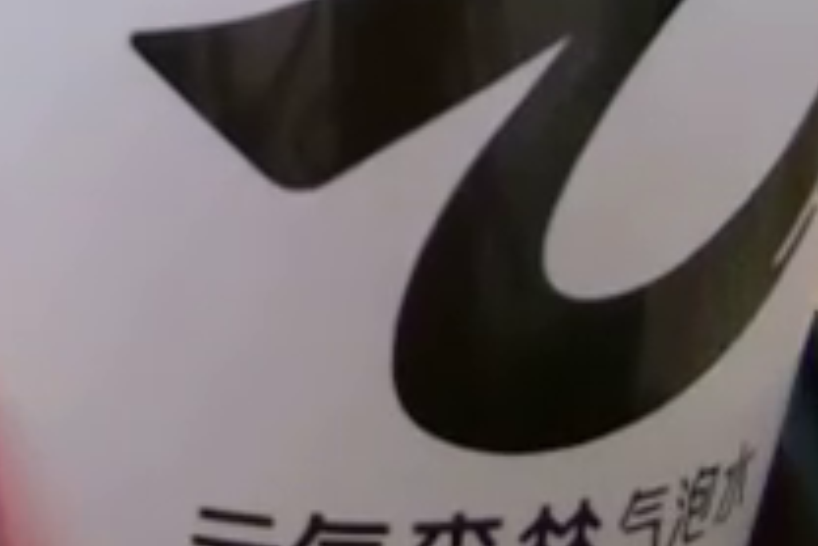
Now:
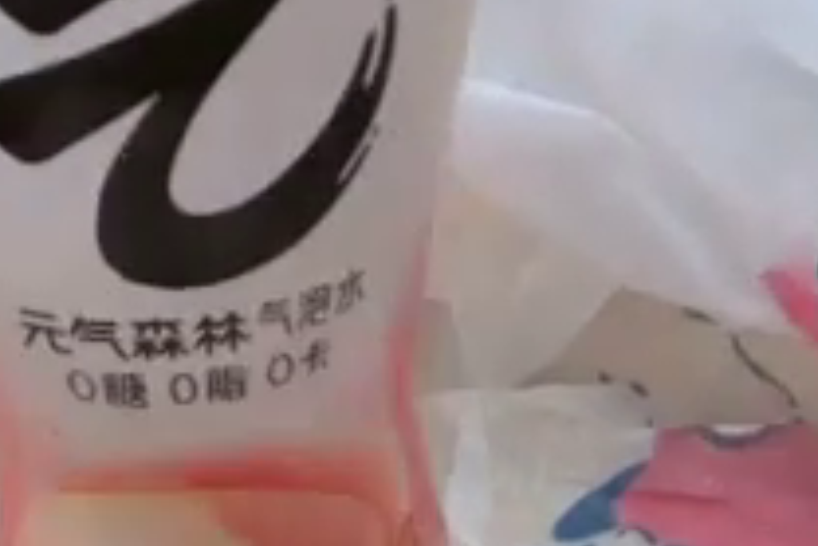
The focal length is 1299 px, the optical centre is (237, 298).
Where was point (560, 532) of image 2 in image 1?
out of view
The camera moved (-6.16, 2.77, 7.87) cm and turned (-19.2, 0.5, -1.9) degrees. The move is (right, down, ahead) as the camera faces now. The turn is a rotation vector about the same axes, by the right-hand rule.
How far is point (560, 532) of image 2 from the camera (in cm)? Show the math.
In image 1: out of view, so can't triangulate
Depth: about 24.0 cm
